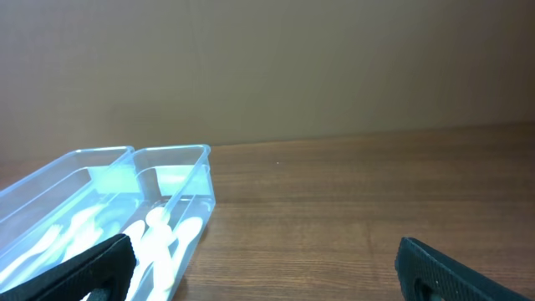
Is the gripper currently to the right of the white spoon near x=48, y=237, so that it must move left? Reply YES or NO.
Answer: YES
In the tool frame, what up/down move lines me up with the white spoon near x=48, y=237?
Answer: It's 20.9 centimeters down in the gripper's frame.
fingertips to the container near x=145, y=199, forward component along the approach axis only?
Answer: That'd be 31.9 centimeters.
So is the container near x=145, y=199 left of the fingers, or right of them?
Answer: For the container near x=145, y=199, it's left.
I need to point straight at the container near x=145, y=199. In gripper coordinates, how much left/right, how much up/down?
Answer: The gripper should go 21.0 centimeters left and 20.3 centimeters down.
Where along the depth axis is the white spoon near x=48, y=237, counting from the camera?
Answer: About 39.2 centimeters from the camera.
